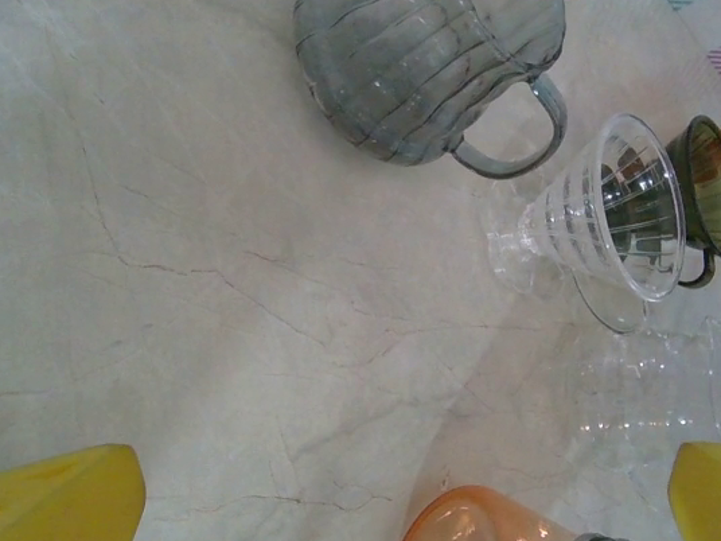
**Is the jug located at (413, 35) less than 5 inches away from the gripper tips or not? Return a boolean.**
False

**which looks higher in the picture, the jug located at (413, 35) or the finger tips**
The jug located at (413, 35)

